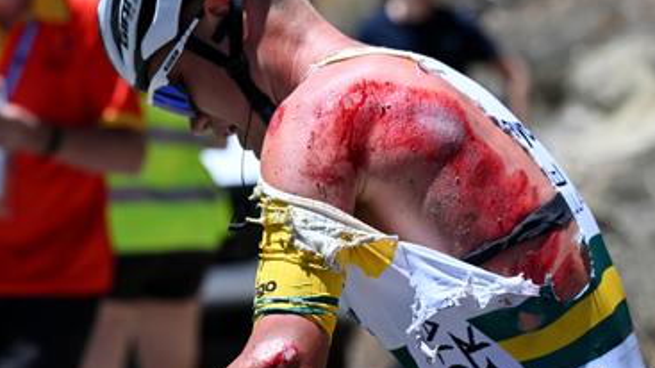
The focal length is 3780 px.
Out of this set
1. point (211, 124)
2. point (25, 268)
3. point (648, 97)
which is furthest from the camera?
point (648, 97)

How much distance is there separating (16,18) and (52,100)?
270 millimetres

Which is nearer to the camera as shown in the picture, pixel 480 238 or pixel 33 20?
pixel 480 238

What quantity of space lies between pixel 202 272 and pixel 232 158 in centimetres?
395

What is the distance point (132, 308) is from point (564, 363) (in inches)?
293

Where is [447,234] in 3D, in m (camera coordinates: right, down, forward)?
(0.19, 0.08, 5.87)

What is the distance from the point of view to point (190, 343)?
1361cm

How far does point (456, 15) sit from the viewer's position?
17.1m

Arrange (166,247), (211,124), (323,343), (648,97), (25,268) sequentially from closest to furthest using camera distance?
1. (323,343)
2. (211,124)
3. (25,268)
4. (166,247)
5. (648,97)

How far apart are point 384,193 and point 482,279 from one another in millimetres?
207

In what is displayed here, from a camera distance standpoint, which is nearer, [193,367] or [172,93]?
[172,93]

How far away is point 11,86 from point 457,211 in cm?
559

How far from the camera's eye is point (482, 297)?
5.82m

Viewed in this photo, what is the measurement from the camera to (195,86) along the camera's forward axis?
6.45 m

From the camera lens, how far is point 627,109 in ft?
72.5

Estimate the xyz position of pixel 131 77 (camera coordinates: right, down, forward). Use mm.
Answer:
(-341, -184, 6577)

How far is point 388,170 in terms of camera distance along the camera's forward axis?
5.85m

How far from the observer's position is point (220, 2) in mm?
6266

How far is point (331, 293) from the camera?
5699 mm

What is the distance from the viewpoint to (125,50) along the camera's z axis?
649 cm

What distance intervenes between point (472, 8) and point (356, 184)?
21.4m

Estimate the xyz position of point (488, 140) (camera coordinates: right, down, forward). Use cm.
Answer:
(26, -7, 602)

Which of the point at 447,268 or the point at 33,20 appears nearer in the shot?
the point at 447,268
